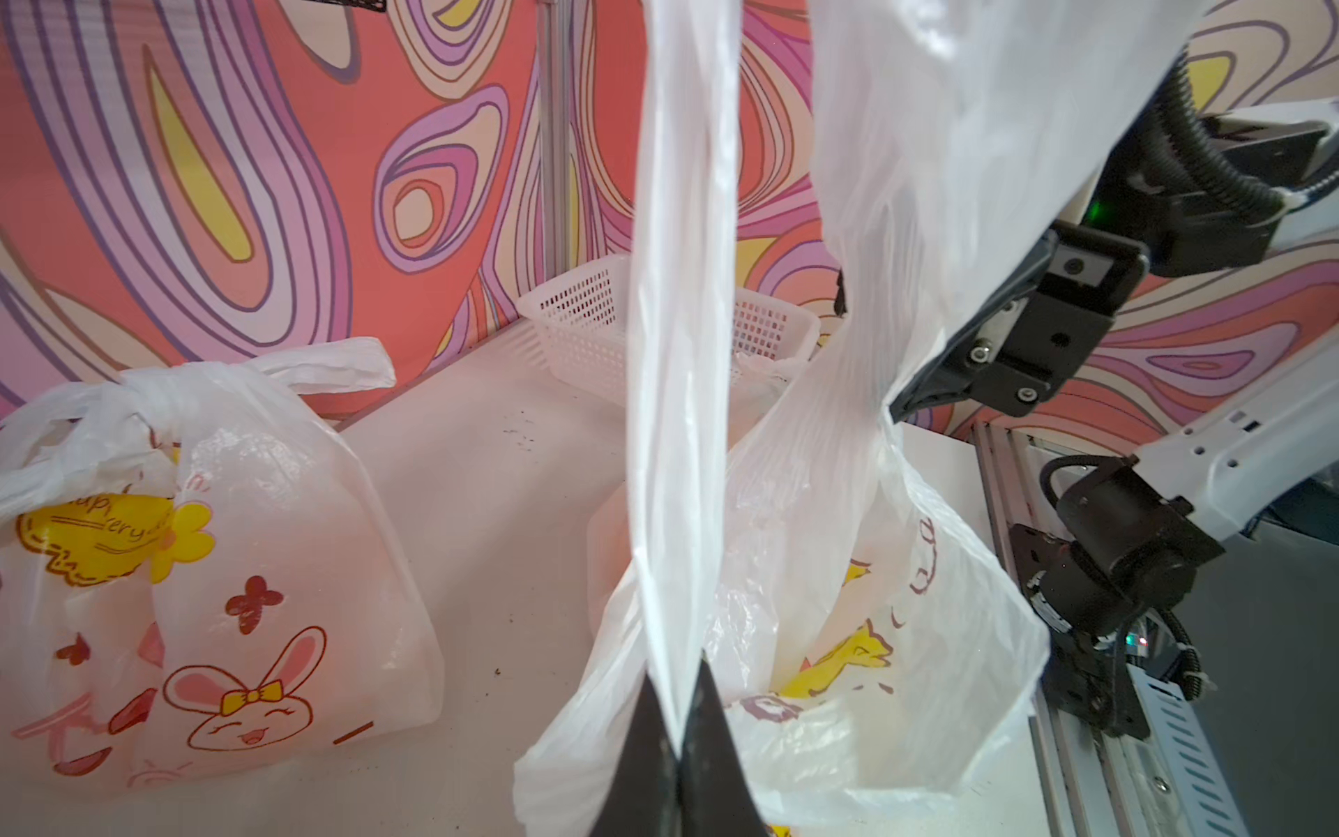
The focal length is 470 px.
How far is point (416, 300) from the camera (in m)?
0.618
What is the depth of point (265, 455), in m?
0.263
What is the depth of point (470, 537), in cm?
43.3
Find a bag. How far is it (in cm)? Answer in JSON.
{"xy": [216, 629], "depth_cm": 24.1}
